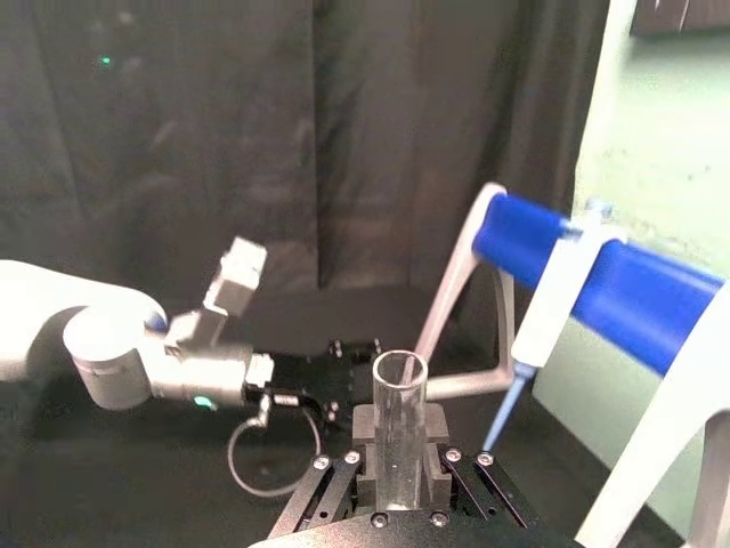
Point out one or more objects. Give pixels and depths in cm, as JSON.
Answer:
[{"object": "tube", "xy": [399, 424], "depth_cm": 13.5}]

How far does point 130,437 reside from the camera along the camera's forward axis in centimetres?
48.1

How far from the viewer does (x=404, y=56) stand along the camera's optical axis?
73.5 centimetres

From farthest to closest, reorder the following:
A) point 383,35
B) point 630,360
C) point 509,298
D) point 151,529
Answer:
point 630,360 → point 383,35 → point 509,298 → point 151,529

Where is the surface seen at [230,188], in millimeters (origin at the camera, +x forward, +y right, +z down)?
(746, -221, -143)

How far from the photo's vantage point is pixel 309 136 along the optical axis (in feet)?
2.453

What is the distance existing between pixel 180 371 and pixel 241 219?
0.431m

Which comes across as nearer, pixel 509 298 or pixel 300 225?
pixel 509 298

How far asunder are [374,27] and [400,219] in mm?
328

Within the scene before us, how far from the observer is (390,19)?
0.710 meters

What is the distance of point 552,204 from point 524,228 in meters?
0.465

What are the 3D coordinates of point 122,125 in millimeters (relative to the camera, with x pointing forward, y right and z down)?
(664, -360, -223)

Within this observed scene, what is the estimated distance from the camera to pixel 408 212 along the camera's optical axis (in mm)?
853

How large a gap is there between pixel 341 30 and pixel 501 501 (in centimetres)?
73.5

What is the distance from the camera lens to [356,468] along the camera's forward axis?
0.131 m

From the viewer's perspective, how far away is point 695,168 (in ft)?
2.143

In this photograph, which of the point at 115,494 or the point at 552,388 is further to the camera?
the point at 552,388

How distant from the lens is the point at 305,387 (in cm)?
40.4
